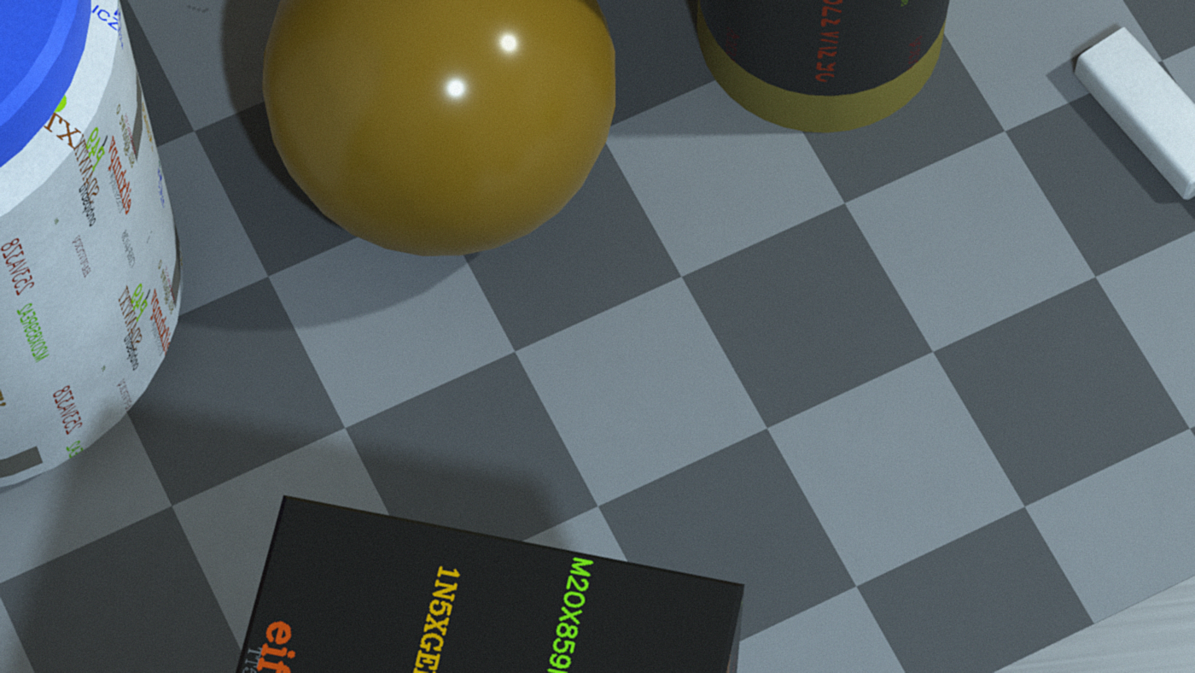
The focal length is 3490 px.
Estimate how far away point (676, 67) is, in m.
0.698
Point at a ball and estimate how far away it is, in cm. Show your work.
Position in the image: (440, 114)
Edge pixels: (271, 128), (609, 128)
Span in pixels = 609 − 271 = 338 px
Actual span ≈ 6.3 cm
Distance = focal length × actual span / span in pixels = 3490 × 6.3 / 338 = 65.1 cm
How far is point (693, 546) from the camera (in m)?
0.654
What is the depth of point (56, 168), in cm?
57.4
